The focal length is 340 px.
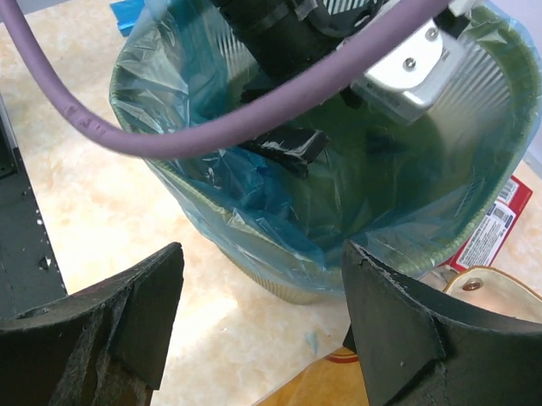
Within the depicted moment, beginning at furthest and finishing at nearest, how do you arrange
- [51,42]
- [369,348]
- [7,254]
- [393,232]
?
[51,42] → [7,254] → [393,232] → [369,348]

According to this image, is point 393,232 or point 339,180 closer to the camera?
point 393,232

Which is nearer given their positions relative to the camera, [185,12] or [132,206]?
[185,12]

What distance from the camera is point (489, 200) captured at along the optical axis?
18.4cm

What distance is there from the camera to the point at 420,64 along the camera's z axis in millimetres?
156

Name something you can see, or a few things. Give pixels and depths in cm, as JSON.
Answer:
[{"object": "flat red box", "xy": [494, 222], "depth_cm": 45.2}]

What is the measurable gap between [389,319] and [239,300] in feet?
1.242

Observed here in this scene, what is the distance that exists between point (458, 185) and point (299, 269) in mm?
137

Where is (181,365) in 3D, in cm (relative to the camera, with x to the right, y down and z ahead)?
(-11.2, 20.3, 41.7)

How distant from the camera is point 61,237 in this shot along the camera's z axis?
0.479 meters

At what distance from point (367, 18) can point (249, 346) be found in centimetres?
38.0

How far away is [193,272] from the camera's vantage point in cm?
46.4

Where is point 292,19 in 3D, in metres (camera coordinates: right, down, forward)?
(0.013, -0.110, 0.200)

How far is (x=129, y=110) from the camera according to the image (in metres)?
0.208

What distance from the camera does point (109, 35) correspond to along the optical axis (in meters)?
0.640

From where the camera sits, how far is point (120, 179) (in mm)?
518

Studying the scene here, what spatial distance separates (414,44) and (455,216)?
10.0cm

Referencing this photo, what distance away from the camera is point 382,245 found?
0.190 m
